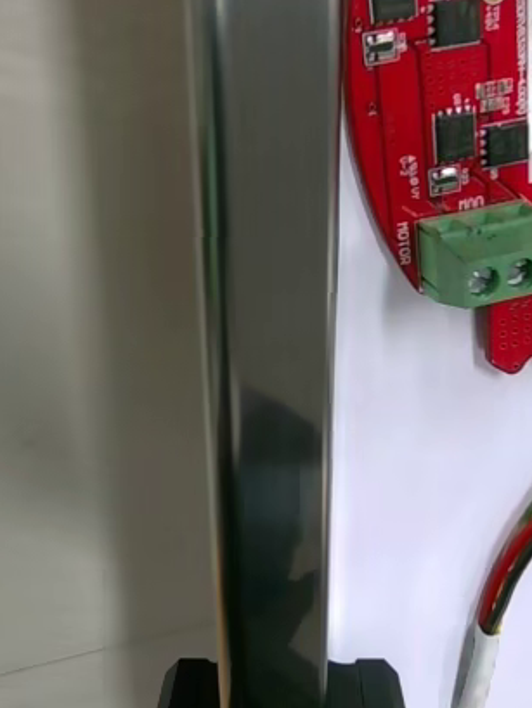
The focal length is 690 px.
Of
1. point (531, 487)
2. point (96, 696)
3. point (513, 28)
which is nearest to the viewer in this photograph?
point (513, 28)

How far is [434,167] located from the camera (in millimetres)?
110

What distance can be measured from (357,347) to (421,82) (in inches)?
1.76

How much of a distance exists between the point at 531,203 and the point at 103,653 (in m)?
0.109

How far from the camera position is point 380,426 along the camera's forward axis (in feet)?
0.423

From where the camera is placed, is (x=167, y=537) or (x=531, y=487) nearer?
(x=167, y=537)

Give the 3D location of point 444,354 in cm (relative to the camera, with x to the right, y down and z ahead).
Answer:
(3.3, 0.0, 12.7)

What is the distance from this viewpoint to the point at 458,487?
0.461 ft

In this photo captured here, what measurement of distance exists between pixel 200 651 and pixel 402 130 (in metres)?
0.099

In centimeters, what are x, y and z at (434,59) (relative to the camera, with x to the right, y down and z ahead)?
(2.6, -4.5, 10.3)

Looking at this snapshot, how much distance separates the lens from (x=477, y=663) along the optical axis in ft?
0.524

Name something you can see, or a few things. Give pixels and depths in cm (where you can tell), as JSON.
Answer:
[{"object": "round red circuit board", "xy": [473, 56], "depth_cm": 10.4}, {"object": "shiny rectangular metal tray", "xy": [272, 141]}]

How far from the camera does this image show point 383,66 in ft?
0.334

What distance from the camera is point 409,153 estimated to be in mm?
108

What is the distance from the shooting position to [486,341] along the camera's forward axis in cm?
12.7

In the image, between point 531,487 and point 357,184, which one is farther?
point 531,487

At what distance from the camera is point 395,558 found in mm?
142

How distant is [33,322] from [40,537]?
3.6cm
